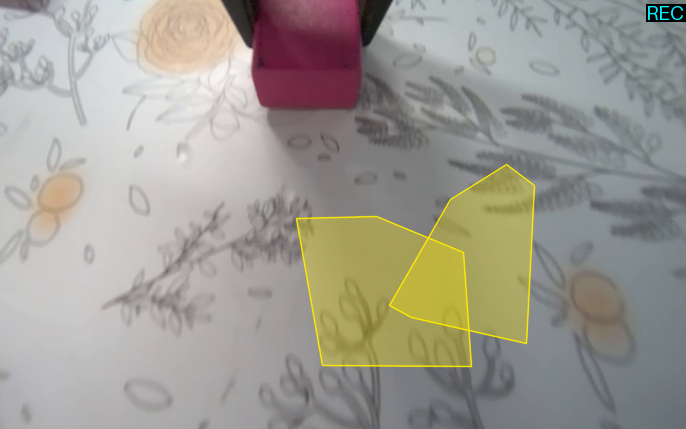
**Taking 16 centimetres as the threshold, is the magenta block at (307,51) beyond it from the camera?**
No.

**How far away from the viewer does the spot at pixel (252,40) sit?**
8.4 centimetres.

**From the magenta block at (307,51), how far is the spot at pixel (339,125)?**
2.1 centimetres.

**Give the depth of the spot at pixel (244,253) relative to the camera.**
7.4 centimetres.

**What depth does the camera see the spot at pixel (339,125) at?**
8.7 centimetres.

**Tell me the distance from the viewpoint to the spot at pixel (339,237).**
7.6 centimetres.

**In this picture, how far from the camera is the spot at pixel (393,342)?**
6.9 centimetres.

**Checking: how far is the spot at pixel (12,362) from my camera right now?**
6.4 centimetres.

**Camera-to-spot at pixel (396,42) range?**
9.6 centimetres.

